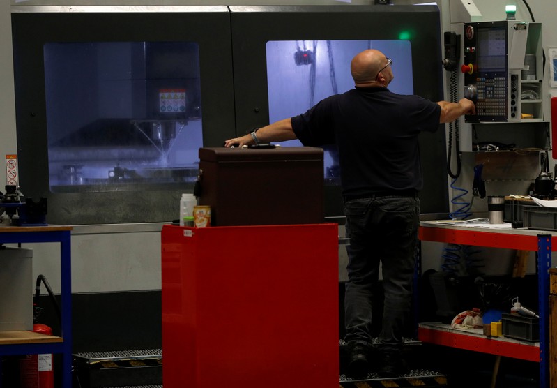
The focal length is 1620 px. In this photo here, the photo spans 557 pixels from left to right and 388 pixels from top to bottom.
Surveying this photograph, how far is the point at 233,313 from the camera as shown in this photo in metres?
6.21

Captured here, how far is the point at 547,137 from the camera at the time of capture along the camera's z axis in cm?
1002

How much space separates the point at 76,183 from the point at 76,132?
31 cm

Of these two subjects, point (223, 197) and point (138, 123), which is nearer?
point (223, 197)

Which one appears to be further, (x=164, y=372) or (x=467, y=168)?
(x=467, y=168)

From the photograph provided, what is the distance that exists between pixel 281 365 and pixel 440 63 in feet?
14.4

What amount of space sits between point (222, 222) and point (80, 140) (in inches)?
135

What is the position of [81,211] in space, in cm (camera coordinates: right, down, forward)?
(-116, 10, 953)

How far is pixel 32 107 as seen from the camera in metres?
9.44

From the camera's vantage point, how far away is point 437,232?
9250 millimetres

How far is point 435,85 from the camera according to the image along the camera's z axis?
10.3 metres

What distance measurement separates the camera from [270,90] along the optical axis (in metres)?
9.95

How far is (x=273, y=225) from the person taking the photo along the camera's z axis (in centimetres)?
636

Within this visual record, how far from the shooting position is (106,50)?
9633 mm

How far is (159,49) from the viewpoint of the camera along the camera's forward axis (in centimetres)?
973

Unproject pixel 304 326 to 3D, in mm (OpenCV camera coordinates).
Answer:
(104, 517, 6340)

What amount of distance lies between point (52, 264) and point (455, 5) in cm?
295

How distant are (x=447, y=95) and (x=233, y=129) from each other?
1379mm

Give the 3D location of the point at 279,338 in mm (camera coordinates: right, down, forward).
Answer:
(3, 559, 6289)

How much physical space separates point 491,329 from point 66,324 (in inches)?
98.3
